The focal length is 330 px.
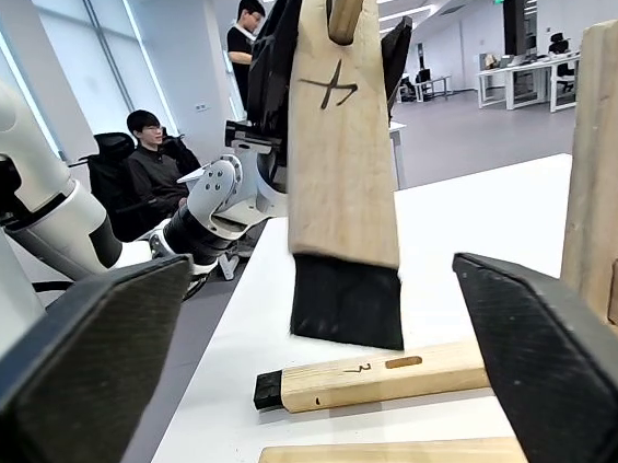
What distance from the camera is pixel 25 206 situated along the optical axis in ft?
0.878

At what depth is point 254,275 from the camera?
55.8 centimetres

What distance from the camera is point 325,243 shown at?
0.394 feet

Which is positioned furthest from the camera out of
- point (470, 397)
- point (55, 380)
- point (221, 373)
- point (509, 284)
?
point (221, 373)

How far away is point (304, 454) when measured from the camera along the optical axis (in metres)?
0.209

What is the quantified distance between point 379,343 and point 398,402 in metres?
0.184

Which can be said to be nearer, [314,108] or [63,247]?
[314,108]

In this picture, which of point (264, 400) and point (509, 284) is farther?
point (264, 400)

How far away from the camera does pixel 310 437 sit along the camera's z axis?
0.838 ft

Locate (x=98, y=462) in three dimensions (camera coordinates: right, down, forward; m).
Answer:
(-0.038, 0.042, 0.059)

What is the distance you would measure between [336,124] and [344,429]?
23.1 centimetres

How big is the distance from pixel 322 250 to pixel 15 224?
0.288 meters

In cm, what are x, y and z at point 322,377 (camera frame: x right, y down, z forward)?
(1.1, 12.3, 27.6)

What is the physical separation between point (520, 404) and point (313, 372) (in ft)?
0.775

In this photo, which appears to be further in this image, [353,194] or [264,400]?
[264,400]

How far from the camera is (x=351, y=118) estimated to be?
0.448ft

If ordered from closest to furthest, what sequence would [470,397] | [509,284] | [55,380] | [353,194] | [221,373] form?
[55,380]
[509,284]
[353,194]
[470,397]
[221,373]

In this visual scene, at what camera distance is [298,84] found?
13.4cm

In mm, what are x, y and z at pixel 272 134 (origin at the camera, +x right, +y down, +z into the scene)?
(-20, -56, 193)

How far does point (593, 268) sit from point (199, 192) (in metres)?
0.300

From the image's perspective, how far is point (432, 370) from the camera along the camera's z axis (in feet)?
0.844

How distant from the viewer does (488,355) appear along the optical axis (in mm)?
81

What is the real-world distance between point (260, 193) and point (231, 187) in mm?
36
